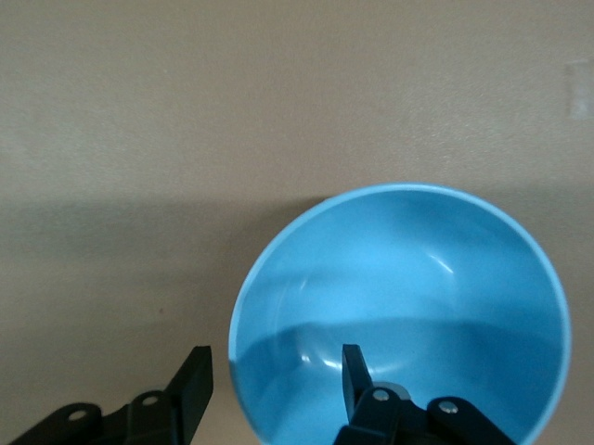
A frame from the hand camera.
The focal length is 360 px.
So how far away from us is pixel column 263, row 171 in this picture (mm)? 185 millimetres
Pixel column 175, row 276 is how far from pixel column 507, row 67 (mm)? 202 millimetres
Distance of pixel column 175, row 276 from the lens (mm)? 193 millimetres
